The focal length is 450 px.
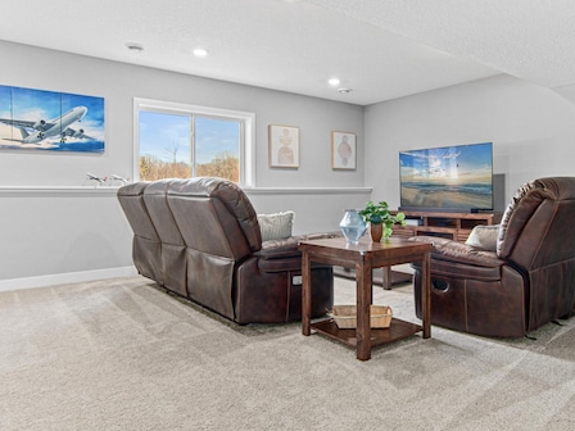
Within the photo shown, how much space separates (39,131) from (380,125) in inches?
178

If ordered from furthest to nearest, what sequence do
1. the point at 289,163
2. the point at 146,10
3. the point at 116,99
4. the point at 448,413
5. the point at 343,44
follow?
the point at 289,163 → the point at 116,99 → the point at 343,44 → the point at 146,10 → the point at 448,413

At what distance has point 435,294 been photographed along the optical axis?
2783 millimetres

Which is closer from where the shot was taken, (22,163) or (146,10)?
(146,10)

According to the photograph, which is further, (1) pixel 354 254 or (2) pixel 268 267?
(2) pixel 268 267

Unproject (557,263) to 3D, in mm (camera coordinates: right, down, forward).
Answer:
(1669, 299, 2621)

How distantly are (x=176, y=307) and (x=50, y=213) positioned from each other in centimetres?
198

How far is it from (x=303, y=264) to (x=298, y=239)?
31 centimetres

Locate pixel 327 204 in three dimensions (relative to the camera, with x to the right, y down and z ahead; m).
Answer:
(0.62, -0.17, 6.71)

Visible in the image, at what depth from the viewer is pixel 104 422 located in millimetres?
1834

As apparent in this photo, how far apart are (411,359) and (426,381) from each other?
27 centimetres

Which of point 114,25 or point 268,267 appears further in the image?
point 114,25

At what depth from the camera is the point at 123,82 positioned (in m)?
5.05

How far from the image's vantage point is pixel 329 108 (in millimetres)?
6769

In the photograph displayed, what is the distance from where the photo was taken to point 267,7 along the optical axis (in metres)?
3.42

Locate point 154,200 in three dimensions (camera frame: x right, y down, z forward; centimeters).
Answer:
(-100, -12, 356)

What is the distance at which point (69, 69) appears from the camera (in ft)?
15.6

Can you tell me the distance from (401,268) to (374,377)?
2.96 metres

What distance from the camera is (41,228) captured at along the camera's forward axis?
4623mm

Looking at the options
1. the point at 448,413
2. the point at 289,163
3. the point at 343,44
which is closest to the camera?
the point at 448,413

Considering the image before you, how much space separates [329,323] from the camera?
9.01 feet

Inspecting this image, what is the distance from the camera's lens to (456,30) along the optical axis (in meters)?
3.15

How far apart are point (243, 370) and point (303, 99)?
16.1 feet
